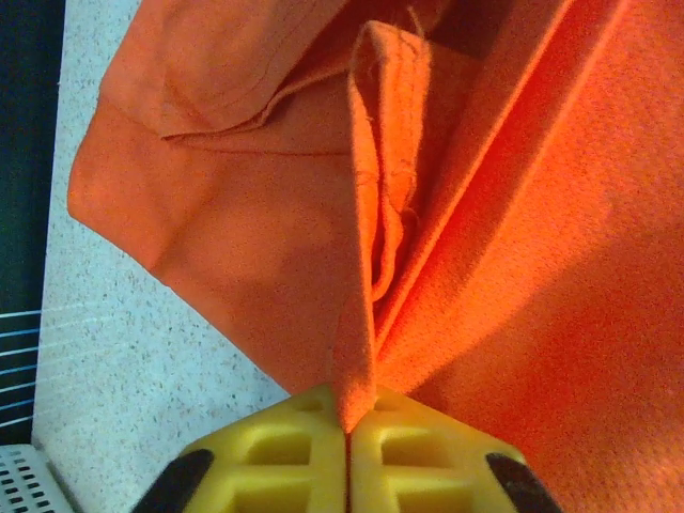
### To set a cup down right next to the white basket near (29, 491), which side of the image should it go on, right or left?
Left.

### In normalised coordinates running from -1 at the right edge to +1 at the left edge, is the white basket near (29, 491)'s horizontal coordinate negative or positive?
Positive.

